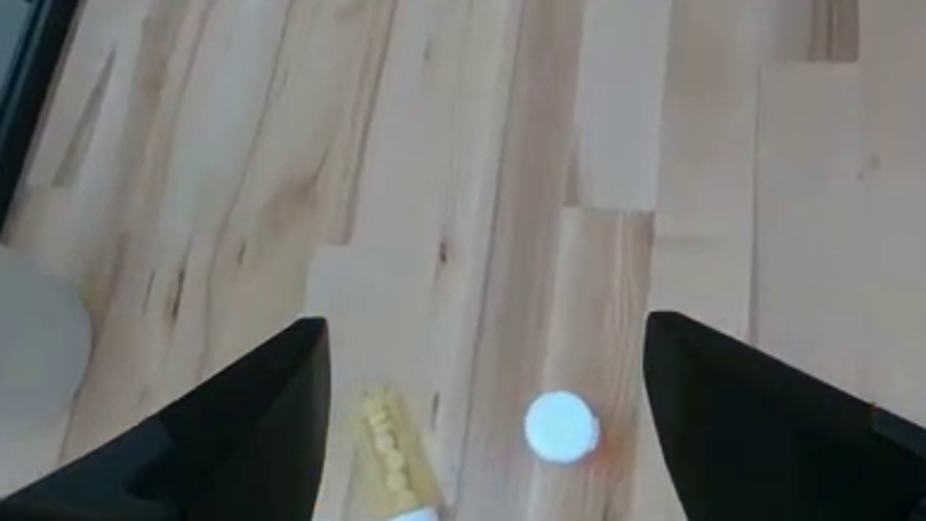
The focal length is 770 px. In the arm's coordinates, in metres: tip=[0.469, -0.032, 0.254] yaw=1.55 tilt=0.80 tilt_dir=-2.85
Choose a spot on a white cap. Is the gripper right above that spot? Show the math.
White cap: pixel (560, 419)
Going straight down, the gripper lands at: (614, 481)
Gap right in the picture ≈ -0.013 m
Gap up in the picture ≈ 0.019 m
Picture right, in the arm's axes = (cos(yaw), sin(yaw)) = (cos(1.55), sin(1.55)) = (0.021, 1.000)
Picture up, in the arm's axes = (-sin(yaw), cos(yaw)) = (-1.000, 0.021)
Move = gap right × picture right + gap up × picture up = -0.013 × (0.021, 1.000) + 0.019 × (-1.000, 0.021) = (-0.019, -0.013) m
New position = tip + move = (0.469, -0.032) + (-0.019, -0.013) = (0.450, -0.045) m
Length of the move = √((-0.019)² + (-0.013)²) = 0.023 m
Lined up (within 0.02 m)? 0.023 ≥ 0.02, so no
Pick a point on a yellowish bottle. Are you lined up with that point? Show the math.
Yellowish bottle: pixel (396, 469)
Going straight down, the gripper lands at: (614, 481)
Gap right in the picture ≈ -0.100 m
Gap up in the picture ≈ 0.008 m
Picture right, in the arm's axes = (cos(yaw), sin(yaw)) = (cos(1.55), sin(1.55)) = (0.021, 1.000)
Picture up, in the arm's axes = (-sin(yaw), cos(yaw)) = (-1.000, 0.021)
Move = gap right × picture right + gap up × picture up = -0.100 × (0.021, 1.000) + 0.008 × (-1.000, 0.021) = (-0.010, -0.100) m
New position = tip + move = (0.469, -0.032) + (-0.010, -0.100) = (0.459, -0.132) m
Length of the move = √((-0.010)² + (-0.100)²) = 0.100 m
Lined up (within 0.02 m)? 0.100 ≥ 0.02, so no
